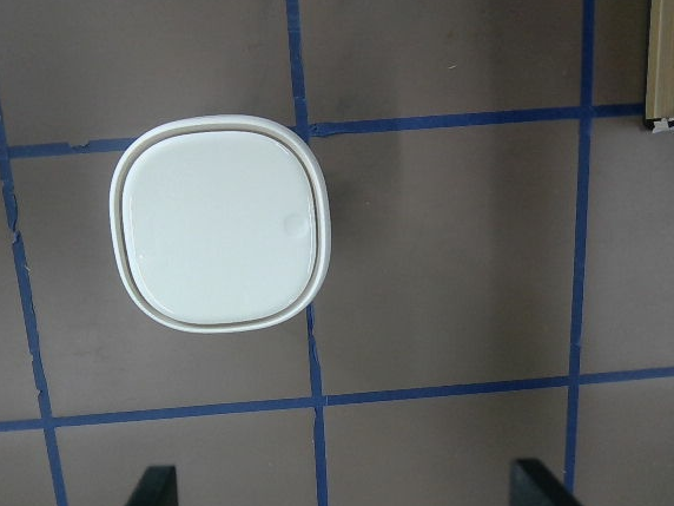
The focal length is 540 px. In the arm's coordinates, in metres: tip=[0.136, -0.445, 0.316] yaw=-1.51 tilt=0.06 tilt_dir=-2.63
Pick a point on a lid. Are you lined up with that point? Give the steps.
Lid: at (222, 225)
Spot straight below the gripper: (304, 288)
Error right in the image ≈ -0.053 m
Error up in the image ≈ 0.063 m
Image right, in the arm's axes = (cos(yaw), sin(yaw)) = (cos(-1.51), sin(-1.51)) = (0.061, -0.998)
Image up, in the arm's axes = (-sin(yaw), cos(yaw)) = (0.998, 0.061)
Move = error right × image right + error up × image up = -0.053 × (0.061, -0.998) + 0.063 × (0.998, 0.061) = (0.060, 0.057) m
Target = tip + move = (0.136, -0.445) + (0.060, 0.057) = (0.196, -0.388) m
Length of the move = √(0.060² + 0.057²) = 0.083 m
Lined up (within 0.02 m)? 0.083 ≥ 0.02, so no
